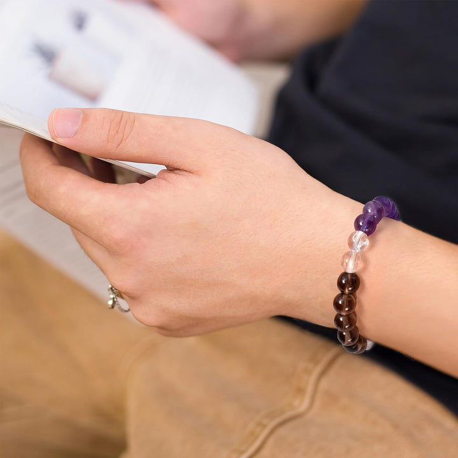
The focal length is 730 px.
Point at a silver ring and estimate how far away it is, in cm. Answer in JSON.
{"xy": [116, 299], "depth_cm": 31.2}
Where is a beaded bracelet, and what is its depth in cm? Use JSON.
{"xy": [353, 278], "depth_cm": 28.7}
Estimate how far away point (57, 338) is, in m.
0.414
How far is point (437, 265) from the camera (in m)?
0.292
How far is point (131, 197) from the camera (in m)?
0.272
